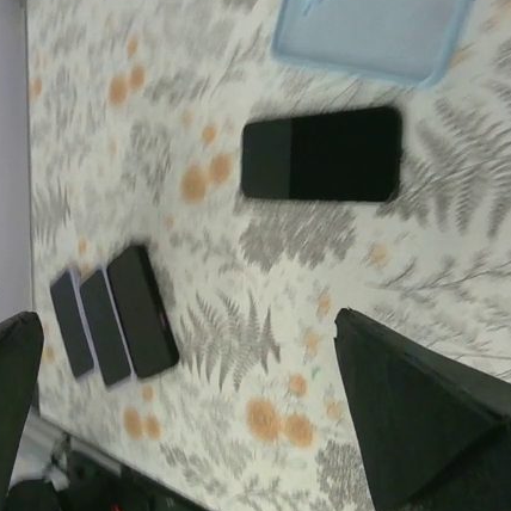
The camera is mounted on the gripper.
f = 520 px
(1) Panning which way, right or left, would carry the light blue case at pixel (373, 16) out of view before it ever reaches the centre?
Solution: left
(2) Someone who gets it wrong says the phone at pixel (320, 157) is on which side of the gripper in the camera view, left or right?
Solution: left
